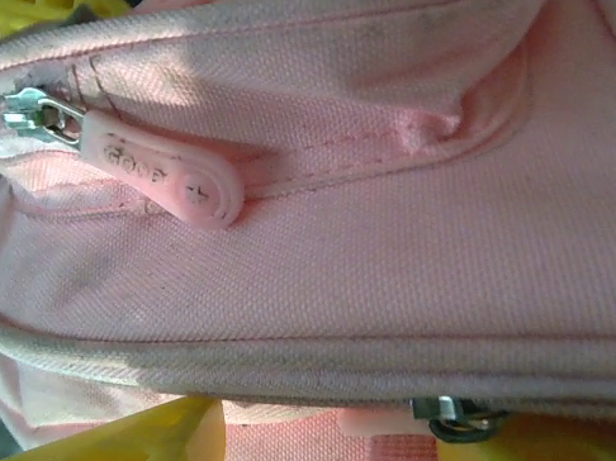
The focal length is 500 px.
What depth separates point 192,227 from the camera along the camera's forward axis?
0.315 feet

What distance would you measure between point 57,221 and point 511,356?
0.095m

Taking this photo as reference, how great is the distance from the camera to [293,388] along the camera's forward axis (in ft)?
0.248

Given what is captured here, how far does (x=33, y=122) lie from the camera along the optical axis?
95 mm

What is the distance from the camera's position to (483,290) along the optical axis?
0.069m

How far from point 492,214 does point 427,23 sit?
0.031 metres

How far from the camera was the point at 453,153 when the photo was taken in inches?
3.30

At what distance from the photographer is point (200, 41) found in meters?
0.079

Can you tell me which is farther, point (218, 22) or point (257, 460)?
point (257, 460)

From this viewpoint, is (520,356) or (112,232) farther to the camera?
(112,232)

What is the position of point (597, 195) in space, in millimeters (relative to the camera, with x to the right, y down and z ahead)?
(44, -5, 75)

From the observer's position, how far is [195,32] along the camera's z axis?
0.259 feet

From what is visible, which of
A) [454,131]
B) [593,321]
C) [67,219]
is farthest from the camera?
[67,219]

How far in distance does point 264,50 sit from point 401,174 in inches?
1.20

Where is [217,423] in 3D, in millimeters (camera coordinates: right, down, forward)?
(-16, 34, 88)

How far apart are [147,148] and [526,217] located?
0.064 m

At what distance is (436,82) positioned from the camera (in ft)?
0.268

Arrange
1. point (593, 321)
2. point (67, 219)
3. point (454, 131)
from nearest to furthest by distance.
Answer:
point (593, 321)
point (454, 131)
point (67, 219)

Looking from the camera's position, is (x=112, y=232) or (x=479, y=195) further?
(x=112, y=232)

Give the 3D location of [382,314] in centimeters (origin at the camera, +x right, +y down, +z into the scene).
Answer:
(1.1, 1.2, 7.3)

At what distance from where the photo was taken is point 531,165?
0.080 m

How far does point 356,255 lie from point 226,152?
3.1 cm
